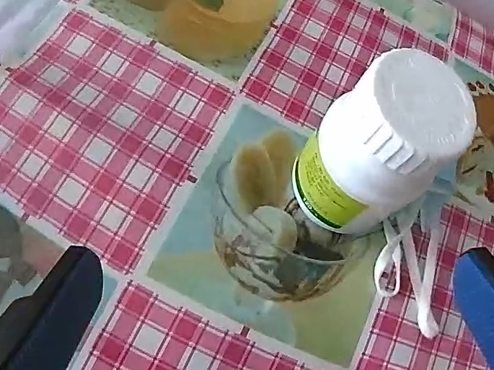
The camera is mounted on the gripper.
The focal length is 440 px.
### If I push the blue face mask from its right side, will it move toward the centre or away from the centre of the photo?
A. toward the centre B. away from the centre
A

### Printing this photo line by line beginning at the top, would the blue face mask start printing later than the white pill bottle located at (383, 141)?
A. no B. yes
B

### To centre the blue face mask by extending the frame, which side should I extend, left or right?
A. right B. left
A

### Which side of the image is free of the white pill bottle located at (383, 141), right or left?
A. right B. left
B

